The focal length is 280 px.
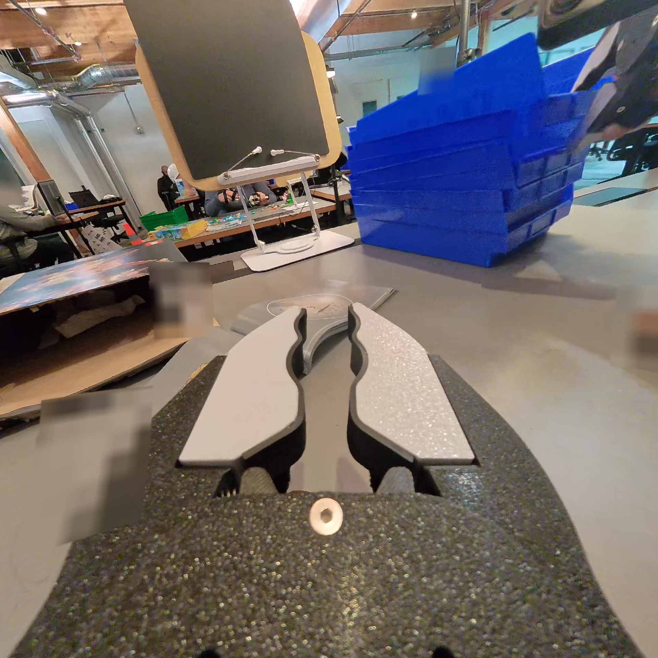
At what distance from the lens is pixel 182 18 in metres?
0.47

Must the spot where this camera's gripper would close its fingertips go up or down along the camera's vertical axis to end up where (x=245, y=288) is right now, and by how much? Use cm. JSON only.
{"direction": "up", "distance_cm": 5.9}

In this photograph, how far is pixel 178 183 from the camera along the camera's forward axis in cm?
365.1

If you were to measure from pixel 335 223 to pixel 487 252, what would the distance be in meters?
1.64

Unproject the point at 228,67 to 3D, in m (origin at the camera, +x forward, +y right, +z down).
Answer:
(0.499, -0.181, -0.473)

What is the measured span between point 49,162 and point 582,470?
7.74 meters

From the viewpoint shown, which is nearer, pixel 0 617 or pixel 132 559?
pixel 132 559

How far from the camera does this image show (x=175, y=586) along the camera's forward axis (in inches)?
1.64

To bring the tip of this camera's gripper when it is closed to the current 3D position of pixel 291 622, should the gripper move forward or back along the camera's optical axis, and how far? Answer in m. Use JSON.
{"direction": "back", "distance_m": 0.105}

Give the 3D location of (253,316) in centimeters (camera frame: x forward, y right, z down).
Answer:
(32.6, -8.9, -1.4)

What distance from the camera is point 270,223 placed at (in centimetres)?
167.1

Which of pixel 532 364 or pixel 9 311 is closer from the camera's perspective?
pixel 532 364

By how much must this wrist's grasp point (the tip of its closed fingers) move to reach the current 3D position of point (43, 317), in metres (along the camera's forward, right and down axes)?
(0.296, -0.455, -0.008)

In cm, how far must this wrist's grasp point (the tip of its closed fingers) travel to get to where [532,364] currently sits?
19.1

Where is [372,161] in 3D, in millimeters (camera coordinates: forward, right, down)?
(442, 69, -267)

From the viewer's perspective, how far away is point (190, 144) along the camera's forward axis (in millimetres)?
496

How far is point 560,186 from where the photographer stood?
376 mm

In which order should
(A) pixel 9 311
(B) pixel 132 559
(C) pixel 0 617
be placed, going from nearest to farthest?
(B) pixel 132 559 → (C) pixel 0 617 → (A) pixel 9 311

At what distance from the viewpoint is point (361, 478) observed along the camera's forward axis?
17.2 centimetres

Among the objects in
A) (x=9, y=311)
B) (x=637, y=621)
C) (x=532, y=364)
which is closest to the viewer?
(x=637, y=621)

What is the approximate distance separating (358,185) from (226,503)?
530 millimetres

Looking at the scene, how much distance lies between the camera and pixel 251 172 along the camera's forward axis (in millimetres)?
530

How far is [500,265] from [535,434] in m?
0.28

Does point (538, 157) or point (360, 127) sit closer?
point (538, 157)

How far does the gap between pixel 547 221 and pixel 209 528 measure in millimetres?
524

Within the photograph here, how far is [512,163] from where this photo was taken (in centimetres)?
29.8

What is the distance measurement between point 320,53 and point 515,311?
0.63 m
